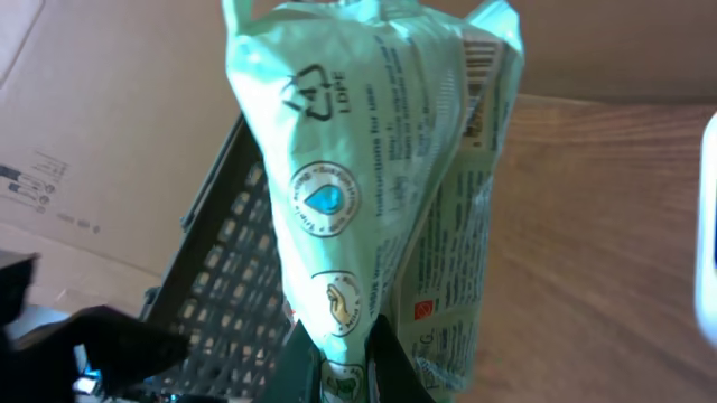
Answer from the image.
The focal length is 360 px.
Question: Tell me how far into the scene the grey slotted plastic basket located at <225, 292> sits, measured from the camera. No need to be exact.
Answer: roughly 46 cm

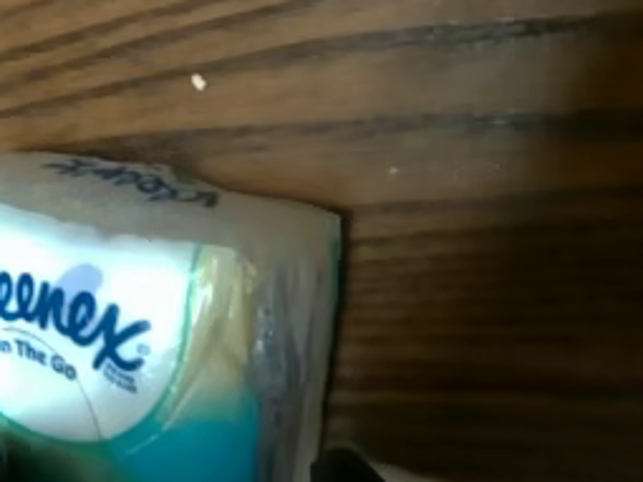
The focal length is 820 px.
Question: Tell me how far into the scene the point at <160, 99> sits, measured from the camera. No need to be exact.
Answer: roughly 11 cm

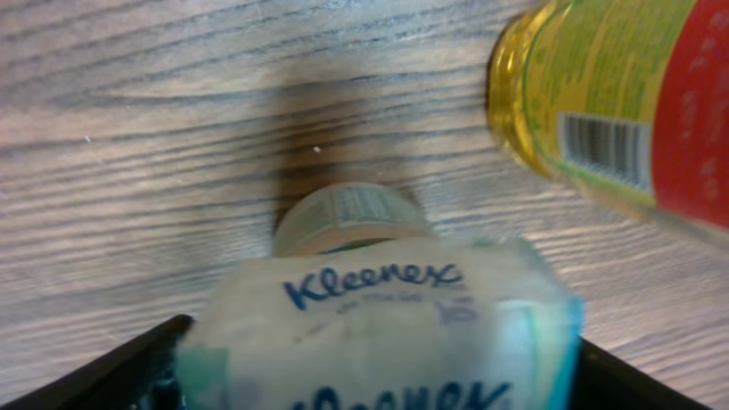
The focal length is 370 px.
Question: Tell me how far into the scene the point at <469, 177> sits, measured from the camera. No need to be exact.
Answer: roughly 15 cm

